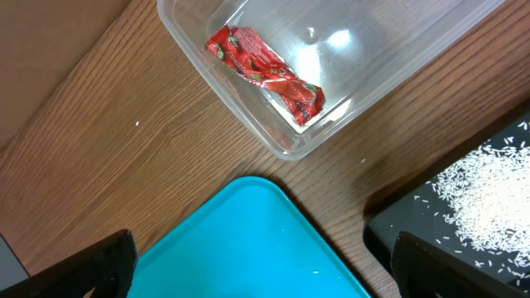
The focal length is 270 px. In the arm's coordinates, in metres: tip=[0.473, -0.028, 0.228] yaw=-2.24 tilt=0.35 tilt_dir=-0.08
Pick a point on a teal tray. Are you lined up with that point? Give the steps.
Teal tray: at (245, 249)
Going straight down, the gripper lands at: (302, 150)
Offset right in the picture ≈ -0.071 m
Offset up in the picture ≈ -0.134 m
Picture right, in the arm's axes = (cos(yaw), sin(yaw)) = (cos(-2.24), sin(-2.24)) = (-0.620, -0.784)
Picture up, in the arm's axes = (-sin(yaw), cos(yaw)) = (0.784, -0.620)
Move = offset right · picture right + offset up · picture up = -0.071 · (-0.620, -0.784) + (-0.134) · (0.784, -0.620) = (-0.061, 0.139) m
Goal = tip + move = (0.473, -0.028) + (-0.061, 0.139) = (0.412, 0.111) m
Distance to move = √((-0.061)² + 0.139²) = 0.152 m
Lined up (within 0.02 m)? 0.152 ≥ 0.02, so no
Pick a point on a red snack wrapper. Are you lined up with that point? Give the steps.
Red snack wrapper: at (236, 45)
Going straight down, the gripper lands at: (302, 150)
Offset right in the picture ≈ -0.066 m
Offset up in the picture ≈ 0.114 m
Picture right, in the arm's axes = (cos(yaw), sin(yaw)) = (cos(-2.24), sin(-2.24)) = (-0.620, -0.784)
Picture up, in the arm's axes = (-sin(yaw), cos(yaw)) = (0.784, -0.620)
Move = offset right · picture right + offset up · picture up = -0.066 · (-0.620, -0.784) + 0.114 · (0.784, -0.620) = (0.130, -0.019) m
Goal = tip + move = (0.473, -0.028) + (0.130, -0.019) = (0.603, -0.047) m
Distance to move = √(0.130² + (-0.019)²) = 0.131 m
Lined up (within 0.02 m)? 0.131 ≥ 0.02, so no
